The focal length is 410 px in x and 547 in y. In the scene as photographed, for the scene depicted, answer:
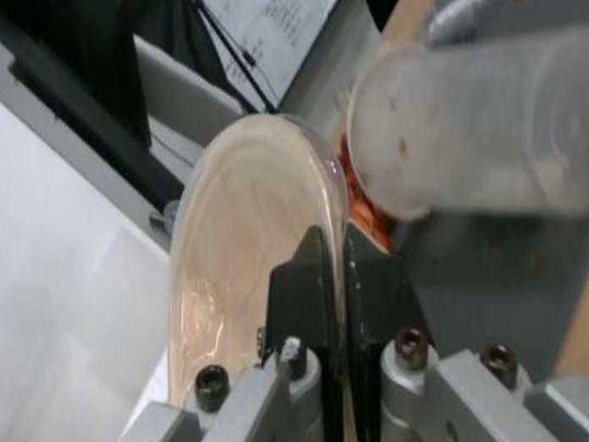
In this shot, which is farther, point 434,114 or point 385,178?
point 385,178

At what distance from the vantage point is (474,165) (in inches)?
7.16

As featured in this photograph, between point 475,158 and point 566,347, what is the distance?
0.219ft

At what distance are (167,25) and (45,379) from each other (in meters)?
0.938

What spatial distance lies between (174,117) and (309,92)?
157.4cm

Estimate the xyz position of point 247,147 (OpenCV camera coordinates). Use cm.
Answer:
(-1.9, -2.2, 16.6)

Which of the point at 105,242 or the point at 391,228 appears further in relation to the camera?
the point at 105,242

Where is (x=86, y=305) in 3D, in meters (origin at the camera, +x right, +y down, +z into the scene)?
(-0.329, 0.101, 0.649)

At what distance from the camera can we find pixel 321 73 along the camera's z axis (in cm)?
293.1

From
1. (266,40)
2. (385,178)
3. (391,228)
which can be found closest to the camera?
(385,178)

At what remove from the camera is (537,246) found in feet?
0.626

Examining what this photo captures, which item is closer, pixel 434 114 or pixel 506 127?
pixel 506 127

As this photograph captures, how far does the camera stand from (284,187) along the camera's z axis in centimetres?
15.9

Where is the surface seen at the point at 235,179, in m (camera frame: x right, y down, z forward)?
(-0.025, -0.013, 0.173)

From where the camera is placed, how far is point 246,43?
2586mm

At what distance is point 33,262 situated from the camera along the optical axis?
0.655 m

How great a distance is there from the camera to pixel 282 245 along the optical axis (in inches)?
6.69

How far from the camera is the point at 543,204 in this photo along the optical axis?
16.1 cm

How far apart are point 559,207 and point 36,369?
2.407 ft

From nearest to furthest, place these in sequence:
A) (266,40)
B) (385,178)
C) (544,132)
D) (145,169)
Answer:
(544,132)
(385,178)
(145,169)
(266,40)

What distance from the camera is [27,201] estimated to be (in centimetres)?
65.6

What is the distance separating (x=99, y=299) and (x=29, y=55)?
41.2cm

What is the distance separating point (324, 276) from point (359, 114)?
6.40 inches
